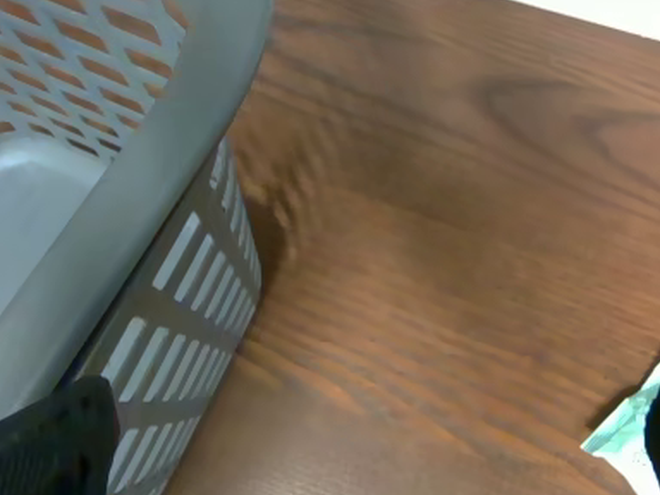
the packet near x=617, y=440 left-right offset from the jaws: 15.4 centimeters to the right
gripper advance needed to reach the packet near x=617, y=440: 18.3 centimeters
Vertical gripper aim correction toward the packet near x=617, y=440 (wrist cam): down
